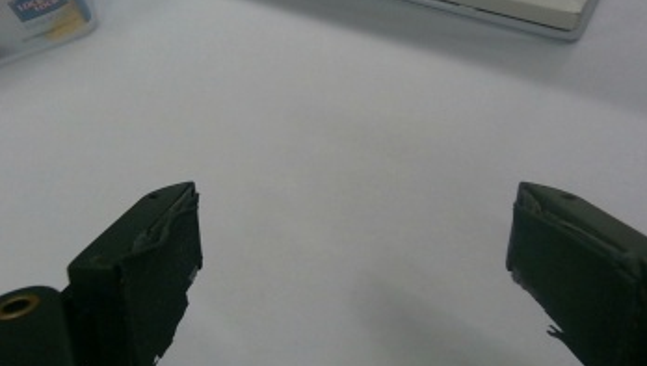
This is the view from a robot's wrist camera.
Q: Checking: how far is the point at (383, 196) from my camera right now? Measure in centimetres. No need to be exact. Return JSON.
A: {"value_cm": 17}
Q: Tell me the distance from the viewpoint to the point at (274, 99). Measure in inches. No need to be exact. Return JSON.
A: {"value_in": 8}
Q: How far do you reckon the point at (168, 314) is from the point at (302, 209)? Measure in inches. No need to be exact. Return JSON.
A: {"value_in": 4}
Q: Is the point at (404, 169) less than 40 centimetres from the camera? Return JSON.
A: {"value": true}
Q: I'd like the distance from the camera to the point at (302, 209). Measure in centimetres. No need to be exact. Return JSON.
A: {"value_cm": 17}
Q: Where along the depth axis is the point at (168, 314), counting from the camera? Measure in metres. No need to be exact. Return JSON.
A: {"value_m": 0.08}
